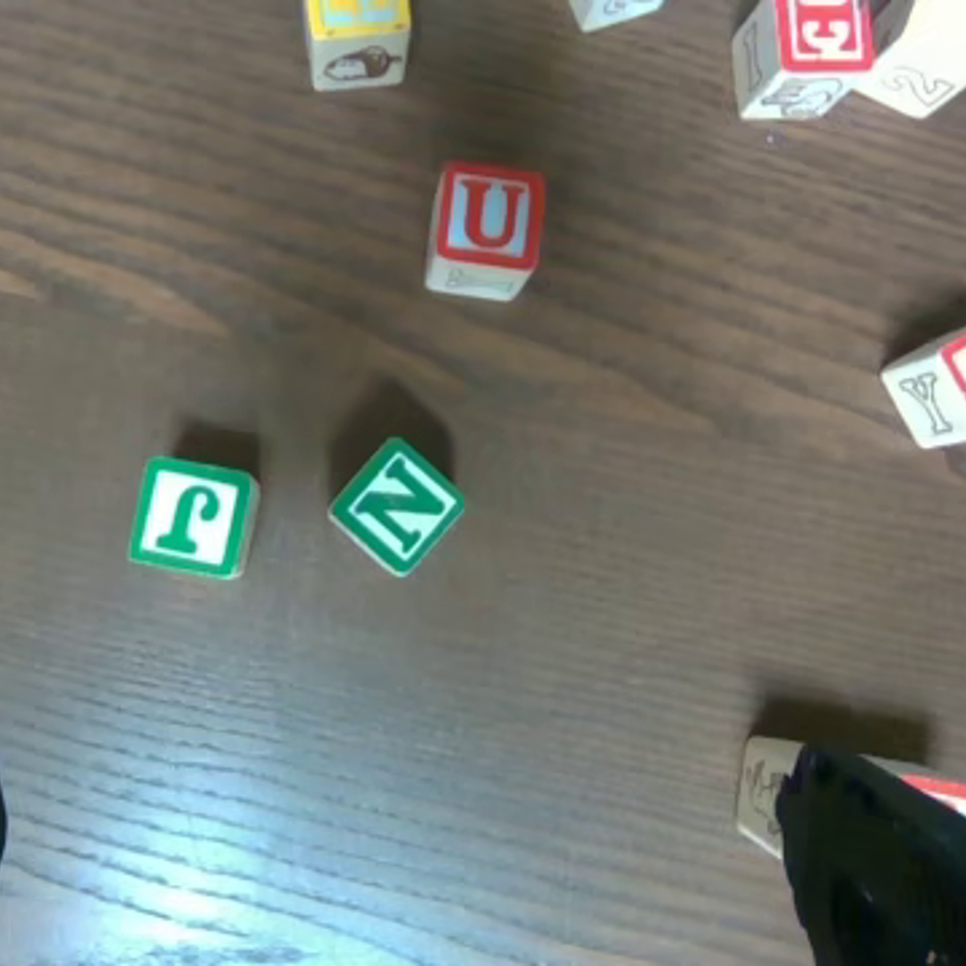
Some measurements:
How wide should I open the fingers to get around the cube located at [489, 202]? Around 3.1 centimetres
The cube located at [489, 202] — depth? Around 25.5 centimetres
